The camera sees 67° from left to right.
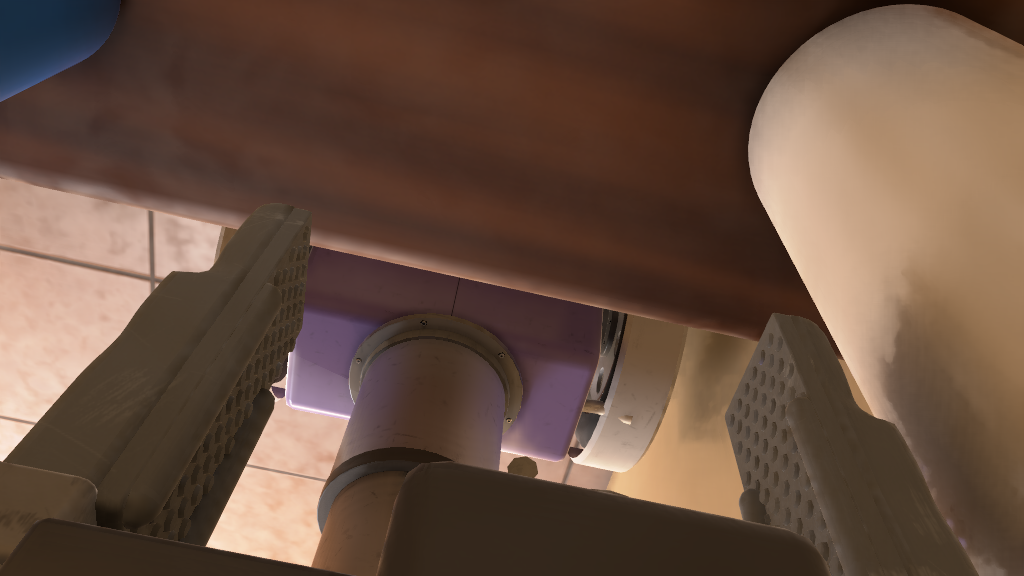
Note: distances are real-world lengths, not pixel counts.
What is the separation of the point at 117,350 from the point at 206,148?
7.94 inches

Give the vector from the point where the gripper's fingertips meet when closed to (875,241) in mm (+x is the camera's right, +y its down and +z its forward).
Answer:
(74, -16, 9)

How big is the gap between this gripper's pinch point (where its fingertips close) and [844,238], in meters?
0.079

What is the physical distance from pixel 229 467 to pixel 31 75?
0.167 meters

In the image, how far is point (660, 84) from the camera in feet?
0.871

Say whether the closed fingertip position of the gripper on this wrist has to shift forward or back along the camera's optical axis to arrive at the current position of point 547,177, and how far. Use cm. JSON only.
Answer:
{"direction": "forward", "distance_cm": 12.7}

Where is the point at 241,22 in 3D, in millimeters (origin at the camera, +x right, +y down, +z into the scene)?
(-91, -89, 262)

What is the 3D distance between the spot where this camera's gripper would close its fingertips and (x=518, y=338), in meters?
0.699

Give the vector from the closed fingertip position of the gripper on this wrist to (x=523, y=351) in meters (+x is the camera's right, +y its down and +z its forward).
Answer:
(0.009, 0.063, 0.698)

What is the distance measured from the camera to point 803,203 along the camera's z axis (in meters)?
0.208

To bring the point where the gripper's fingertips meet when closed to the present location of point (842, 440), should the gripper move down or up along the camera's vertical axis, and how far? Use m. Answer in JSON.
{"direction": "down", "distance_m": 0.018}

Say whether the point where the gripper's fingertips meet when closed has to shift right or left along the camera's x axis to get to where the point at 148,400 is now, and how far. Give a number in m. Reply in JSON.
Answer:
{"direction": "left", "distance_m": 0.049}

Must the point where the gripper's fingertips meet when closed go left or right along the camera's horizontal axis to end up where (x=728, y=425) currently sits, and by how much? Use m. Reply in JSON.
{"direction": "right", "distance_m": 0.041}

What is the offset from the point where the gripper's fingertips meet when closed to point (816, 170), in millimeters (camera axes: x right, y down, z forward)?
(76, -37, 46)

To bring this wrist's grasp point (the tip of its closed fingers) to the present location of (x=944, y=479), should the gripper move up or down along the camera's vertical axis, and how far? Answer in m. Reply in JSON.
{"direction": "down", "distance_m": 0.026}

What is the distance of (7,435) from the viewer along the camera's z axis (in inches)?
57.93

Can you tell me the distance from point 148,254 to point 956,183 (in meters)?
1.284

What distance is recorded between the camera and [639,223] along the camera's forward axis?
29.3 centimetres

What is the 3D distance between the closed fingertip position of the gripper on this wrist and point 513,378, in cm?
71.3

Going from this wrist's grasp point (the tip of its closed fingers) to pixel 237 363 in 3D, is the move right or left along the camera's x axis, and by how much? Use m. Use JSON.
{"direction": "left", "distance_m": 0.042}
